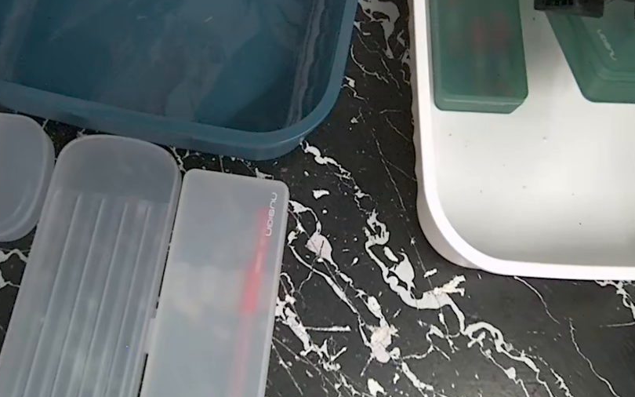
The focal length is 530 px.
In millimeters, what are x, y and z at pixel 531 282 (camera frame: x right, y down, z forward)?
(157, 57, 372)

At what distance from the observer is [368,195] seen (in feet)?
1.239

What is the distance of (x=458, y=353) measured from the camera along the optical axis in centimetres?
35.6

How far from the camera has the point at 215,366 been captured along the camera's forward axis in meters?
0.320

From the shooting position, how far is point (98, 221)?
13.66 inches

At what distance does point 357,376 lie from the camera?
1.137ft

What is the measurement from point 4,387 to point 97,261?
0.257 feet

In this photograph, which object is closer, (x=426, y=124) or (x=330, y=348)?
(x=426, y=124)

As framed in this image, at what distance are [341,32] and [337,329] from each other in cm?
18.0

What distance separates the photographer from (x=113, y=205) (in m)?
0.348

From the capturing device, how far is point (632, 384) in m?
0.360

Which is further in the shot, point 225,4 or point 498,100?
point 225,4

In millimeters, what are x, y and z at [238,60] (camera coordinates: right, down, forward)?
(-56, -95, 389)

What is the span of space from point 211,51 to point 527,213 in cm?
25.9

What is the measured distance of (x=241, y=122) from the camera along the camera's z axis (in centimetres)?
37.7

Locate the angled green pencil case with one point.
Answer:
(627, 67)

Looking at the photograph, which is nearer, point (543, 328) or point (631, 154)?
point (543, 328)

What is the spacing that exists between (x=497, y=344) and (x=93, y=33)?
13.68 inches
